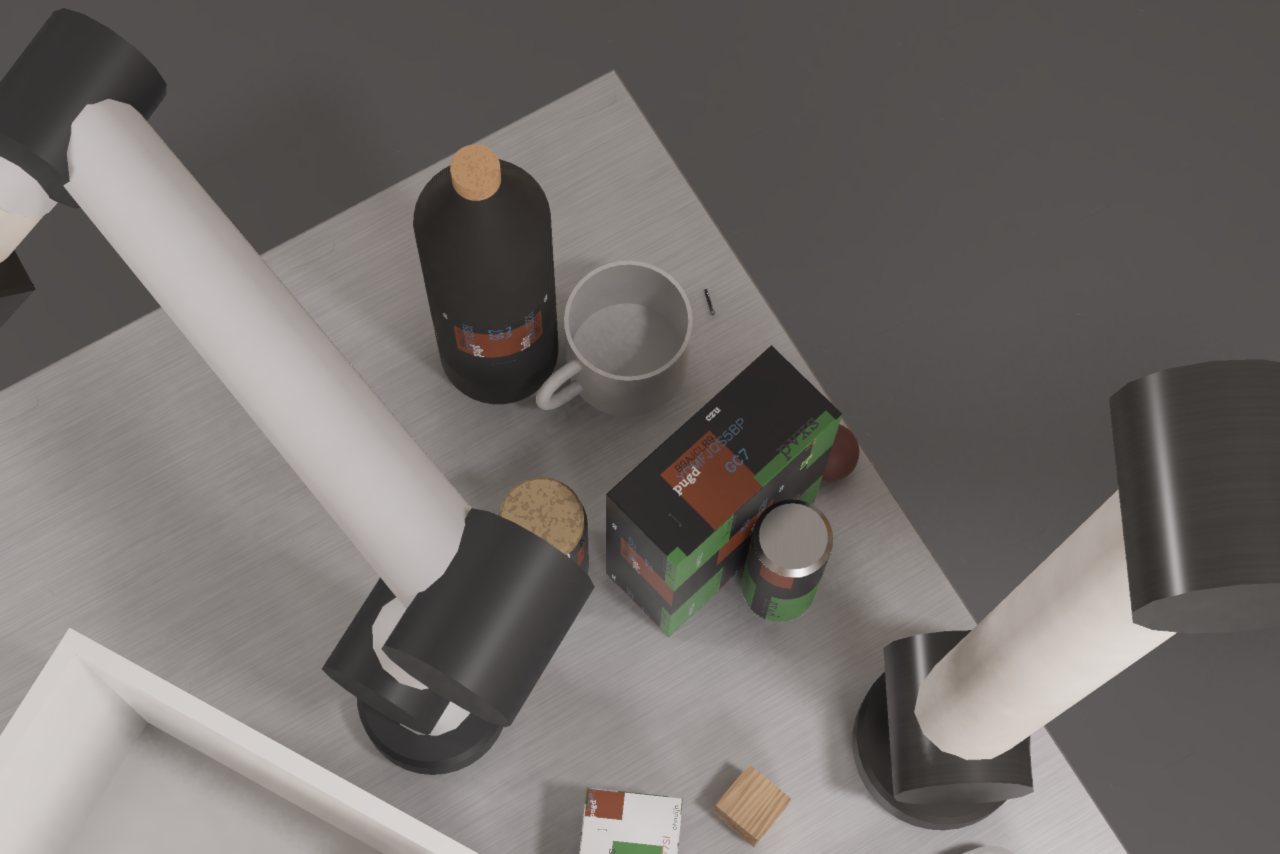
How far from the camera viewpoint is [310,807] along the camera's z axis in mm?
1449

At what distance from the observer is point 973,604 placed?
239.5 centimetres

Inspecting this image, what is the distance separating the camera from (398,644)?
3.627 feet

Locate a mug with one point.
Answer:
(623, 341)

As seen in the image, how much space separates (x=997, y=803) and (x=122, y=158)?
28.15 inches

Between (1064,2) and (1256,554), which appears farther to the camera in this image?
(1064,2)

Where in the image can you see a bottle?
(489,275)

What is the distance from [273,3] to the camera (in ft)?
8.591

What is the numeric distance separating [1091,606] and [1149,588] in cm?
13.0

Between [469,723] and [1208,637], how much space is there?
1169mm

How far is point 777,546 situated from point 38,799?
0.498 metres

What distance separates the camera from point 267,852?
4.871 ft

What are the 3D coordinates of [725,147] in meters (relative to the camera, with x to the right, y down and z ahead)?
(0.101, -0.330, 2.567)

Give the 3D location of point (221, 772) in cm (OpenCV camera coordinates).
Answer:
(-28.9, 23.8, 150.1)

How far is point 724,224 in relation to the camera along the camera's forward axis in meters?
2.535

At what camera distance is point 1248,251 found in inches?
99.77

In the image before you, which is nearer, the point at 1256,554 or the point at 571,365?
the point at 1256,554

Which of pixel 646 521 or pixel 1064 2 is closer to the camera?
pixel 646 521

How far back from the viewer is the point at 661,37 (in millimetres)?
2612
